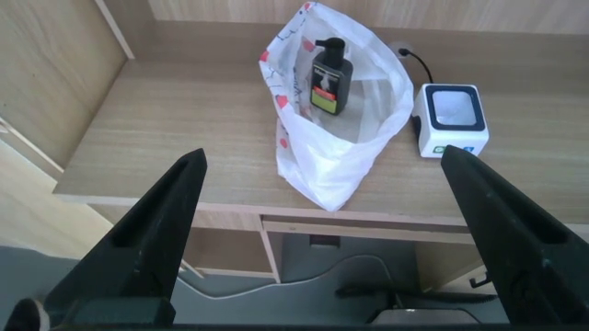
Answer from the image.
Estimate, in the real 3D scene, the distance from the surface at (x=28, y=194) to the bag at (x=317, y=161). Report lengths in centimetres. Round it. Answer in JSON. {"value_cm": 58}
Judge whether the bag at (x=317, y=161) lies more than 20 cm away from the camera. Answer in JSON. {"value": true}
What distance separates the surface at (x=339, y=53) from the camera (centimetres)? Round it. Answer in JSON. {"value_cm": 46}
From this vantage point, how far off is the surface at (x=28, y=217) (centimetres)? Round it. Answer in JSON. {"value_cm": 72}
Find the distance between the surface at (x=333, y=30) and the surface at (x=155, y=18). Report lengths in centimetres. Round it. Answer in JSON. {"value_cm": 44}
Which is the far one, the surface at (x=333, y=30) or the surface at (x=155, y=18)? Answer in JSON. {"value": "surface at (x=155, y=18)"}
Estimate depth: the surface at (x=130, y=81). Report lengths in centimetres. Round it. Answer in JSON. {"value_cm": 61}
